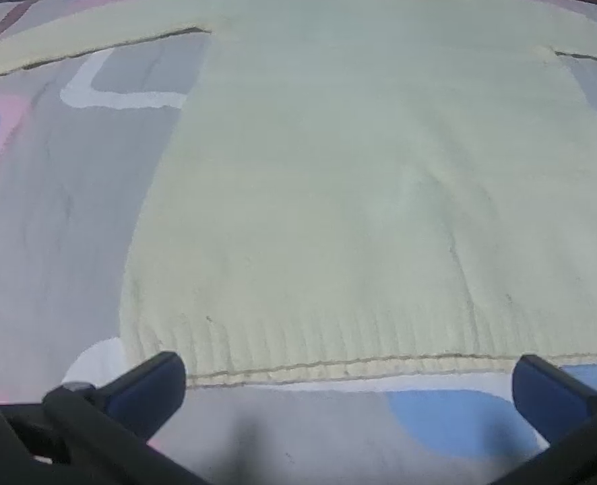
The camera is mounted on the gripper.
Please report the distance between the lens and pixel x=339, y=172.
329 mm.
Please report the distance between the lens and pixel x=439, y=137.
359 mm.
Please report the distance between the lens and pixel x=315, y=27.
490 mm.
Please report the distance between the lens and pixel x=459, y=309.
254 mm.
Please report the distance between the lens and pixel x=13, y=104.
402 mm.
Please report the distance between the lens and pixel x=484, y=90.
411 mm.
